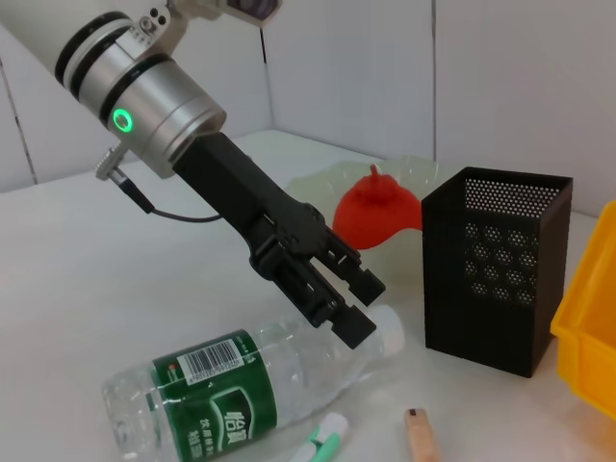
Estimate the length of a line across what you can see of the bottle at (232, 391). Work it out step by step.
Physical size ≈ 18.0 cm
Endpoints: (113, 434), (404, 331)
Size in the image = √((404 − 113)² + (434 − 331)²) = 309 px
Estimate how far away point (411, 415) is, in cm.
31.5
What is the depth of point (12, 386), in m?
0.408
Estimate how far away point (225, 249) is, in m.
0.589
